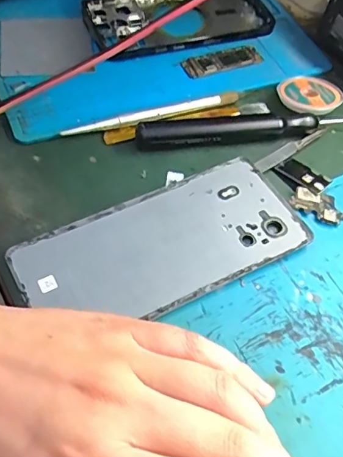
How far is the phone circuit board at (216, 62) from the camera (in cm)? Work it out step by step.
Endpoints: (183, 69), (258, 52)
Real size ≈ 5.7 cm
Apparent size = √((258 - 183)² + (69 - 52)²) = 77 px
Focal length ≈ 480 px
Distance from the camera = focal length × real size / apparent size = 480 × 5.7 / 77 = 35.5 cm
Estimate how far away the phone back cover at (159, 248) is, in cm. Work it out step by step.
Endpoints: (28, 305), (288, 204)
Real size ≈ 15.6 cm
Apparent size = √((288 - 28)² + (305 - 204)²) = 279 px
Distance from the camera = focal length × real size / apparent size = 480 × 15.6 / 279 = 26.8 cm
